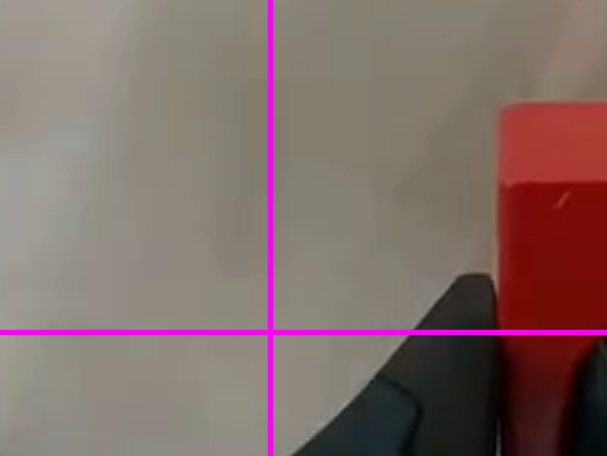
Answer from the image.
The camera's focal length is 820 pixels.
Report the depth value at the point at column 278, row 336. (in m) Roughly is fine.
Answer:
0.14 m
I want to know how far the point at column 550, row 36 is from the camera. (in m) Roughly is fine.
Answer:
0.11 m
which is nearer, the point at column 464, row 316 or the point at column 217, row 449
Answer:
the point at column 464, row 316
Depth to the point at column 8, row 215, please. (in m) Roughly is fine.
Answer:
0.14 m
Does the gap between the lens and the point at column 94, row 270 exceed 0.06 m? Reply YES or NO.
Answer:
YES
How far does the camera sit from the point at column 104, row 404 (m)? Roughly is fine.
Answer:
0.15 m
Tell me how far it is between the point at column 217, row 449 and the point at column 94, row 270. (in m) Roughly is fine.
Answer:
0.04 m
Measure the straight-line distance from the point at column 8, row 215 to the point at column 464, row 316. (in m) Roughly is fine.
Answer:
0.09 m
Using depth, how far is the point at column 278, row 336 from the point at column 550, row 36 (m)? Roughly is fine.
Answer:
0.07 m
